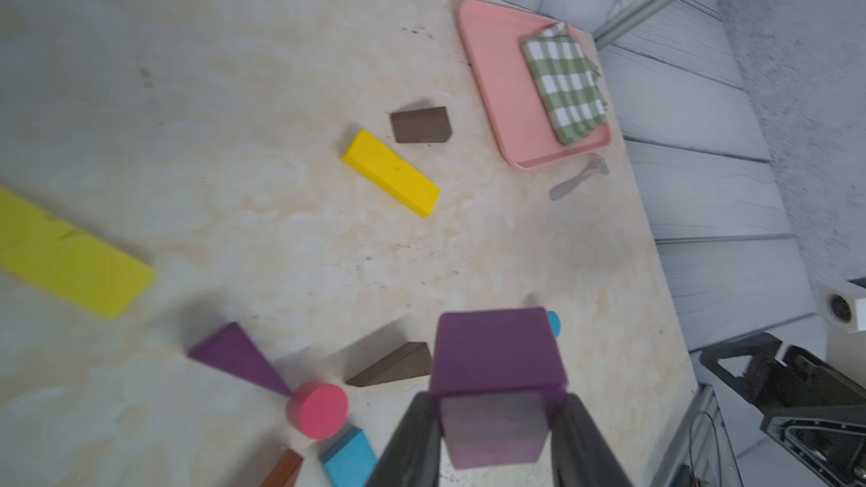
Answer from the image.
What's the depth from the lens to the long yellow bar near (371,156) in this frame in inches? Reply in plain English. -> The long yellow bar near (371,156) sits about 12.0 inches away.
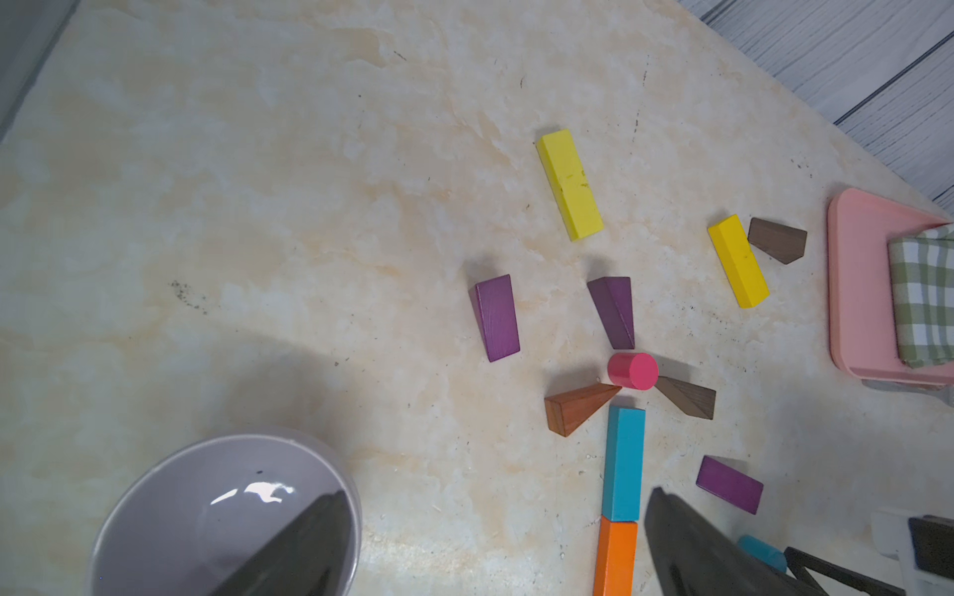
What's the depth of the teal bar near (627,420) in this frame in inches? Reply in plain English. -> The teal bar near (627,420) sits about 11.6 inches away.
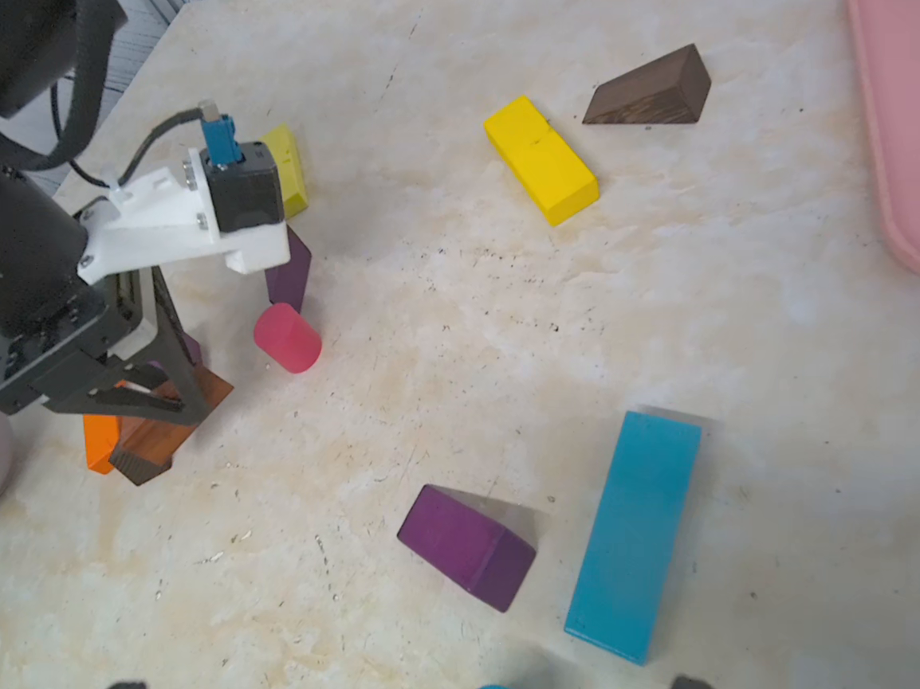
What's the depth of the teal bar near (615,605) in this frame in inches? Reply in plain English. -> The teal bar near (615,605) sits about 8.0 inches away.
